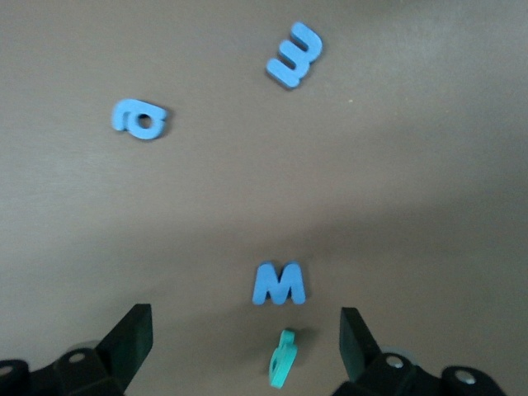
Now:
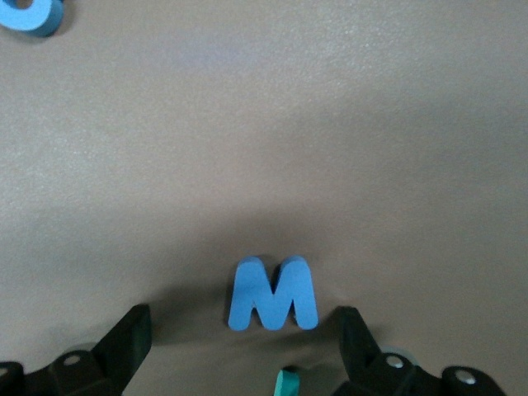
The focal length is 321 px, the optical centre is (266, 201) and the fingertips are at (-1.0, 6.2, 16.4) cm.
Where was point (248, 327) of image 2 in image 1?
[264, 302]
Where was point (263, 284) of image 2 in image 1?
[273, 277]
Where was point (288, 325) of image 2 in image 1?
[287, 302]
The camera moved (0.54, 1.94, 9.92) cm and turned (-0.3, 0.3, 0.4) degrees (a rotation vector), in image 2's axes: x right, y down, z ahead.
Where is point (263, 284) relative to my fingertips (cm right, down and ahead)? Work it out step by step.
Match in image 1: (273, 277)
Lens distortion: small
Without the rotation = (273, 277) rotated by (0.3, -0.3, -0.4) degrees = (272, 275)
Shift in x = 272 - 263 = 9 px, too small to triangulate
Estimated depth ≈ 13.3 cm
Right of the camera = (x - centre x) × depth / focal length = (263 - 266) × 13.3 / 321 = -0.1 cm
Down from the camera = (y - centre y) × depth / focal length = (284 - 201) × 13.3 / 321 = 3.4 cm
From the fingertips = (right, down, depth) - fingertips = (-0.1, 3.4, 13.3) - (-1.0, 6.2, 16.4) = (0.9, -2.8, -3.1) cm
Would closing now pinch that exact spot? no
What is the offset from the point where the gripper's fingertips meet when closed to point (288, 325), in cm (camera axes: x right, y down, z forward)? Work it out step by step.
Match in image 1: (287, 302)
Lens distortion: small
Without the rotation = (287, 302) rotated by (0.3, -0.3, -0.4) degrees = (286, 300)
Shift in y = 300 - 325 = -25 px
Pixels from centre = 300 - 201 = 99 px
Depth = (focal length × move down - pixels from centre × move ahead) / shift = (321 × 1.94 - 99 × 9.92) / (-25) = (622.74 - 982.08) / (-25) = -359.34 / (-25) = 14.4 cm
Right of the camera = (x - centre x) × depth / focal length = (288 - 266) × 14.4 / 321 = 1.0 cm
Down from the camera = (y - centre y) × depth / focal length = (325 - 201) × 14.4 / 321 = 5.6 cm
From the fingertips = (right, down, depth) - fingertips = (1.0, 5.6, 14.4) - (-1.0, 6.2, 16.4) = (2.0, -0.6, -2.0) cm
Would closing now pinch that exact spot? maybe
